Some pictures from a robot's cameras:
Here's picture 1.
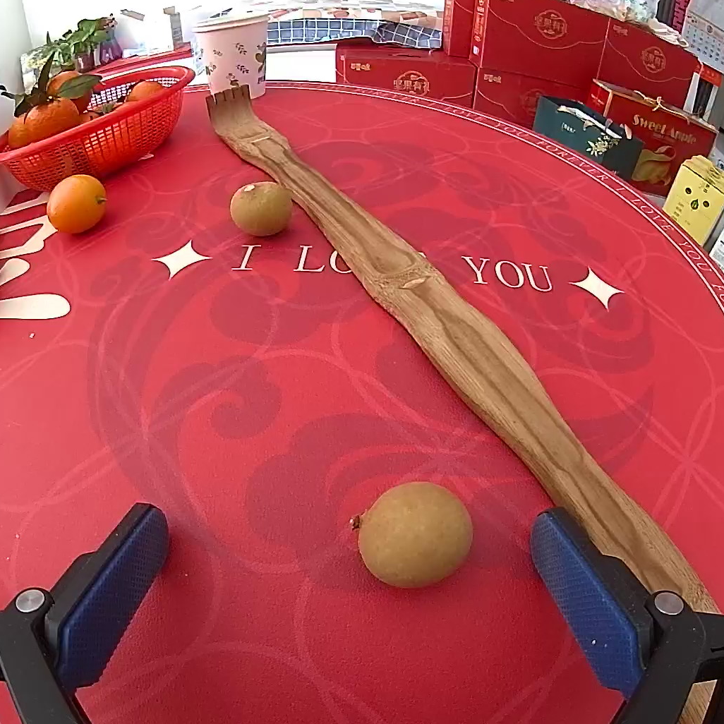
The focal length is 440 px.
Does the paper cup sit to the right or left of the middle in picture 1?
left
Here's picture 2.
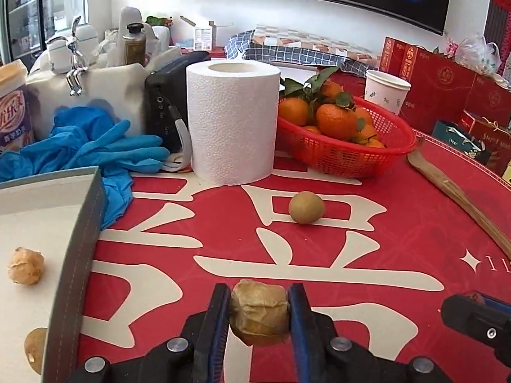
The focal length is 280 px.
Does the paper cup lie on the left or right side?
right
